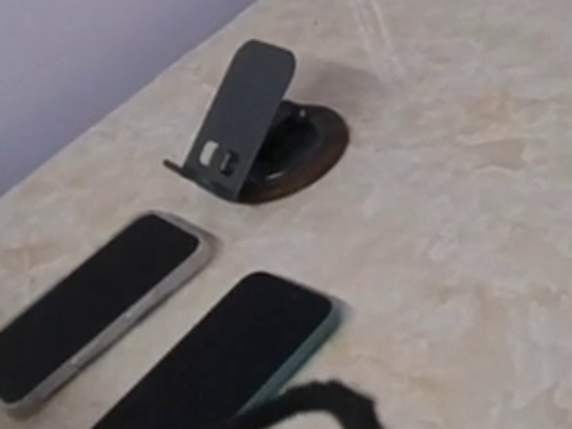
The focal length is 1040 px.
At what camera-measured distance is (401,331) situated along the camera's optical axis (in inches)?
19.95

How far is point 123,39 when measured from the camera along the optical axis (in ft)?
2.776

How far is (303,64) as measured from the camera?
2.452 feet

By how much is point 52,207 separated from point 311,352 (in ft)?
0.925

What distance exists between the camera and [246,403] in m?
0.494

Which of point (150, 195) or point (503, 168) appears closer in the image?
point (503, 168)

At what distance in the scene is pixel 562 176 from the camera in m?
0.549

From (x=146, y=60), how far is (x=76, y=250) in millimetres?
251

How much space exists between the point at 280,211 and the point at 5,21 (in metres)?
0.301

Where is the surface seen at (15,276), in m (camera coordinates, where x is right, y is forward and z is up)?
(-0.177, 0.669, -0.041)

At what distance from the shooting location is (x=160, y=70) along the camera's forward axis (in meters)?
0.877

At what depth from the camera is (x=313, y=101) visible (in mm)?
703

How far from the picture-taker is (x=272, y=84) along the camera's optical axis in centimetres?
62.4

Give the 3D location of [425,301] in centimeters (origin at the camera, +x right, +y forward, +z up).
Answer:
(7.0, 51.5, -4.3)

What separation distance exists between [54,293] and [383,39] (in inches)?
11.50

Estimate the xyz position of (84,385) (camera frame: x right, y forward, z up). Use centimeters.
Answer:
(-11.0, 56.1, -9.3)

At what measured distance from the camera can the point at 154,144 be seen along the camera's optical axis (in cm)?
73.5

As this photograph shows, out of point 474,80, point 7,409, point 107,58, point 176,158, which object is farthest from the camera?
point 107,58

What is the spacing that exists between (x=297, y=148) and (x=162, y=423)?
0.695ft

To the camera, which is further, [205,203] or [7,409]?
[205,203]

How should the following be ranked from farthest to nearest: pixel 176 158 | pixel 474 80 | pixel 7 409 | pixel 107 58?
1. pixel 107 58
2. pixel 176 158
3. pixel 474 80
4. pixel 7 409

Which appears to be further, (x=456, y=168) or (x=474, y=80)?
(x=474, y=80)

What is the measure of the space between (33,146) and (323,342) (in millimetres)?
392
